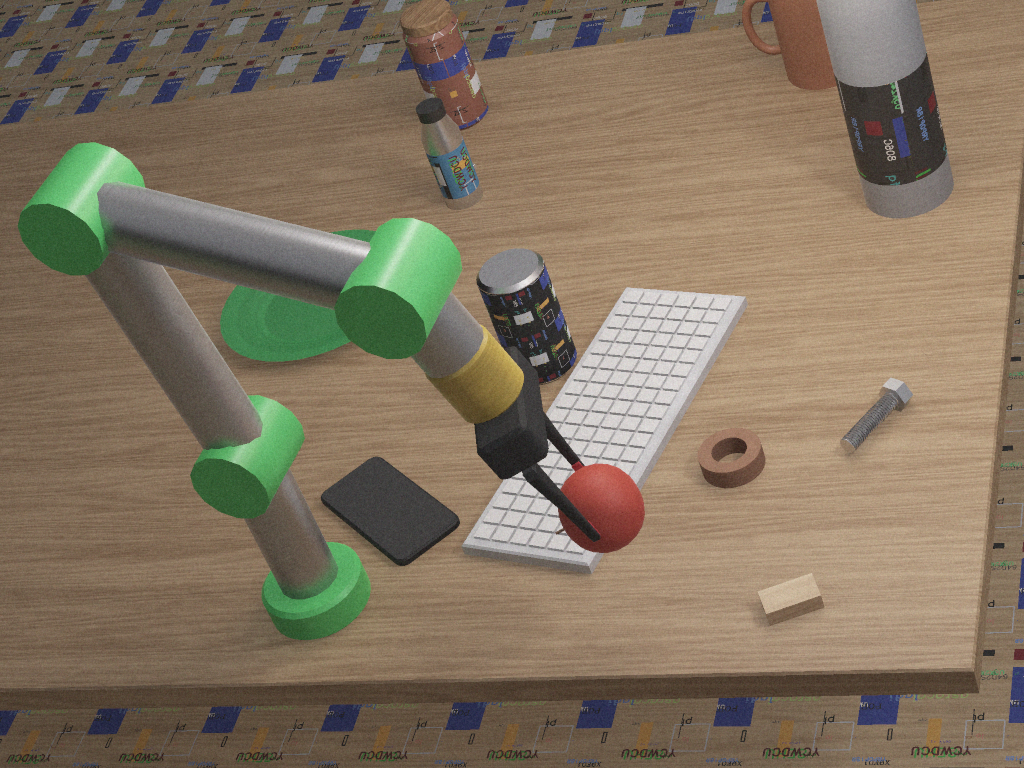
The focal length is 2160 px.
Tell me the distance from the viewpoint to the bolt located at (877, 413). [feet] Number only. 6.1
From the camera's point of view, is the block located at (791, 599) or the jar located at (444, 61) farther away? jar
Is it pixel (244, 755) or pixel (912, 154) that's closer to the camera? pixel (912, 154)
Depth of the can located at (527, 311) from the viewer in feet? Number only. 6.6
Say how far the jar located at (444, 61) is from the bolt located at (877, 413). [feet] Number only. 2.5
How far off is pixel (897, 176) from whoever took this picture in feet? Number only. 6.8
